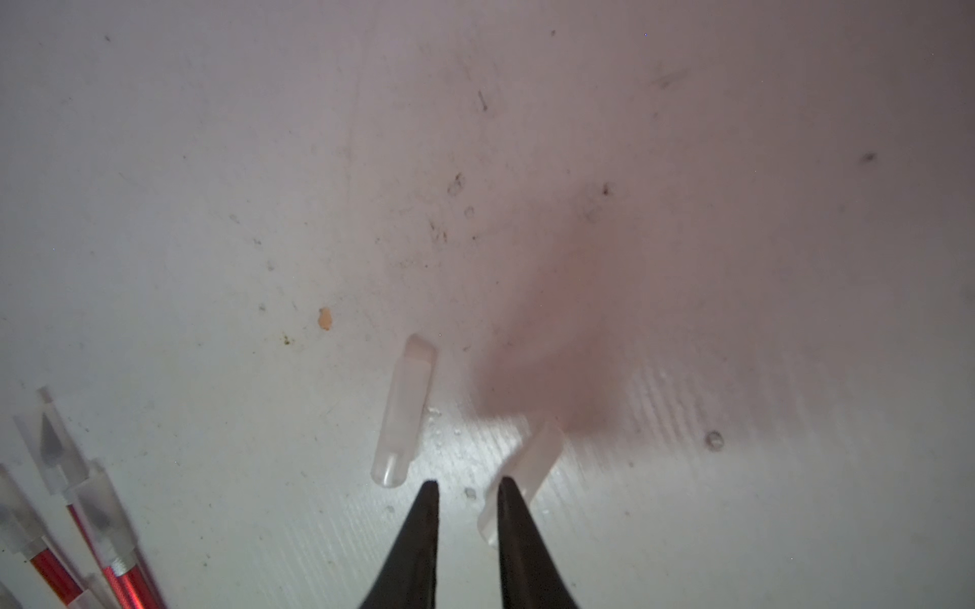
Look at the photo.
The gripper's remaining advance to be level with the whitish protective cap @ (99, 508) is 46 mm.
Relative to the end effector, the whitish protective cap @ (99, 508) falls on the left.
